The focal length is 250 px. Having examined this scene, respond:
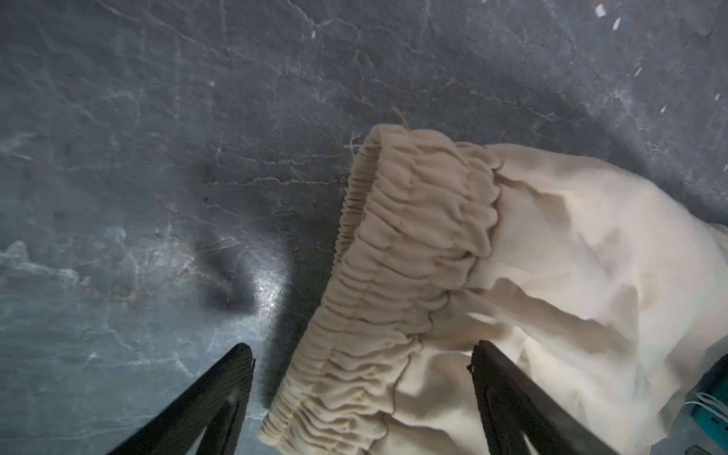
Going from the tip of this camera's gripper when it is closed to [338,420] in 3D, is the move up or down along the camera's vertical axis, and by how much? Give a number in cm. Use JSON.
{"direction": "down", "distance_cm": 2.5}

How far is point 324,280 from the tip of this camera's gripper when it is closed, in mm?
37

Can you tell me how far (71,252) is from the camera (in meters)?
0.083

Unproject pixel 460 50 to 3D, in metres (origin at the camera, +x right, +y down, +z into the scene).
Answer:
(0.040, -0.065, 0.105)

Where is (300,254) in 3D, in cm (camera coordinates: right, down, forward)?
(-2.7, 1.5, 10.9)

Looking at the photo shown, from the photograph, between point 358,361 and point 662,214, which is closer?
point 358,361

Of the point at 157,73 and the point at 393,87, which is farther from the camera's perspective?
the point at 393,87

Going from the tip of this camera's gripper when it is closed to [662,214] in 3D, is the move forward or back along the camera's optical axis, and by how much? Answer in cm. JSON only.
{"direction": "forward", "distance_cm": 4.6}

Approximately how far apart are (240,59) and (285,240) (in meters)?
0.062

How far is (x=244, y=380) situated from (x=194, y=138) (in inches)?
3.12

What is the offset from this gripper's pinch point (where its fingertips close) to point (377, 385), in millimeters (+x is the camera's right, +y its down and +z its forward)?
(6, 11, 7)

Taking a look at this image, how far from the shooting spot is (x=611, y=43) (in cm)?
13.1

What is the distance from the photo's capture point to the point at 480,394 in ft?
0.284

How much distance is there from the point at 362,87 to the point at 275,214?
2.24 inches

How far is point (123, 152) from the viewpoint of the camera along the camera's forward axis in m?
0.080

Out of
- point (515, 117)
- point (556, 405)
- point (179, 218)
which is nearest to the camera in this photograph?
point (556, 405)

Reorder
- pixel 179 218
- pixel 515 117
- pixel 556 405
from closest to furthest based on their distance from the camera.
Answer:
pixel 556 405 → pixel 179 218 → pixel 515 117

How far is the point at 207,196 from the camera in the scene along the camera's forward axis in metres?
0.091

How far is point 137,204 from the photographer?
8.5 cm

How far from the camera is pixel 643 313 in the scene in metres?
0.158

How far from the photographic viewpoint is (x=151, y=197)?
86 millimetres

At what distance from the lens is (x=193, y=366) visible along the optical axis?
0.352 ft

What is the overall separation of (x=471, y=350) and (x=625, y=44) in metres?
0.168

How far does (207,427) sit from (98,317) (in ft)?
0.185

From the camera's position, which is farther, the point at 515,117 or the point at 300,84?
the point at 515,117

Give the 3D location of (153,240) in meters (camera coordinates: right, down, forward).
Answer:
(-0.074, 0.008, 0.089)

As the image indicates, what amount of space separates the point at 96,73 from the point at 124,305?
0.072 meters
